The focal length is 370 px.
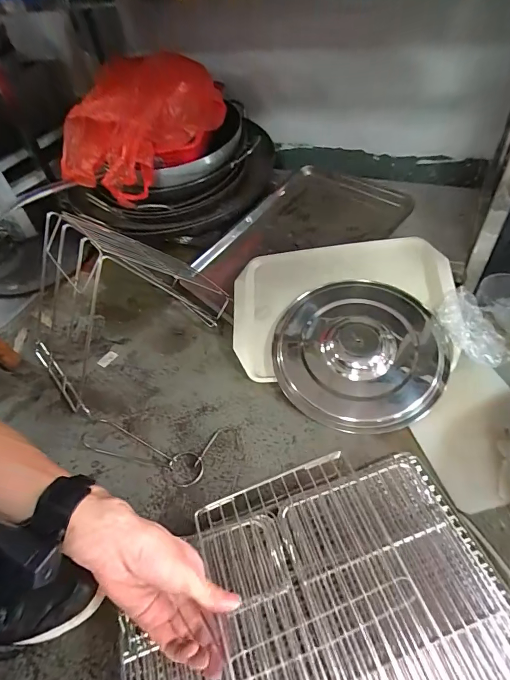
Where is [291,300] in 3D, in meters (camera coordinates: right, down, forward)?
(0.075, -0.081, 0.760)

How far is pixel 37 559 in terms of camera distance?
307 millimetres

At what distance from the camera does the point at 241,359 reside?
28.36 inches

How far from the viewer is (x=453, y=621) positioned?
1.225 feet

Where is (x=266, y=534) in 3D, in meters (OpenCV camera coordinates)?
(0.014, 0.235, 0.448)

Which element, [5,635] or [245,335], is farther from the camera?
[245,335]

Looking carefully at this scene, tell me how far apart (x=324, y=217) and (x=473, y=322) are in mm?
527

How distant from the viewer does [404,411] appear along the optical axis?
613 millimetres

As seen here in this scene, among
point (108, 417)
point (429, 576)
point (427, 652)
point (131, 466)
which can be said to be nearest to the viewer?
point (427, 652)

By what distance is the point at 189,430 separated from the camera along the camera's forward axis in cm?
64.0

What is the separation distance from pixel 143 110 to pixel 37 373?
0.58m

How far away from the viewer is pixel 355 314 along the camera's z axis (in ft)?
2.37

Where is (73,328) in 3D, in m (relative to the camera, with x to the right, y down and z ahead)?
(-0.406, -0.025, 0.828)

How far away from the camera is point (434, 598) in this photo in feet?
1.27

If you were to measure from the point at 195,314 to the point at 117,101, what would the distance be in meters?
0.47

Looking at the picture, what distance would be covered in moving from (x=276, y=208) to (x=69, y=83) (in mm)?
921

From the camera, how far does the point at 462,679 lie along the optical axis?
34.7 cm

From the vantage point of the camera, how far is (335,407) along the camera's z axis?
637 millimetres

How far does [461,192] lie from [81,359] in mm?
975

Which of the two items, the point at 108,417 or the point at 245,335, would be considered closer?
the point at 108,417

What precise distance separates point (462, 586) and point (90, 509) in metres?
0.39

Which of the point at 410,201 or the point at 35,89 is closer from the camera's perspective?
the point at 410,201

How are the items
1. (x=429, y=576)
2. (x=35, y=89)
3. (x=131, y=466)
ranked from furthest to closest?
1. (x=35, y=89)
2. (x=131, y=466)
3. (x=429, y=576)
